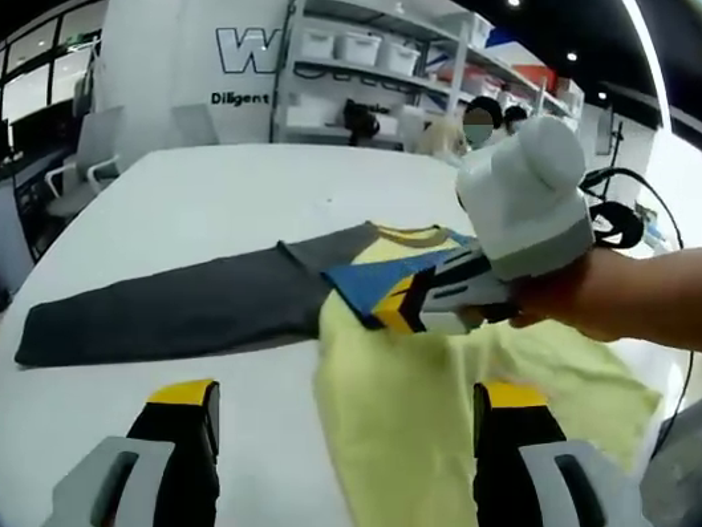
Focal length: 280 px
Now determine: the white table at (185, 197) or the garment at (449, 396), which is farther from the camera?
the white table

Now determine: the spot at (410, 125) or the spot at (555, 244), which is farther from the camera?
the spot at (410, 125)

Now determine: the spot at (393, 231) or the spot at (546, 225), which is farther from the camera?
the spot at (393, 231)

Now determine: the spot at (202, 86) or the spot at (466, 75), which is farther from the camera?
the spot at (466, 75)

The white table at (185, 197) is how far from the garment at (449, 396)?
about 48.5 centimetres

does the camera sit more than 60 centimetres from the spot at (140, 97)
yes

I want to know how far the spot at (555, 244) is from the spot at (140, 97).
about 261.9 centimetres

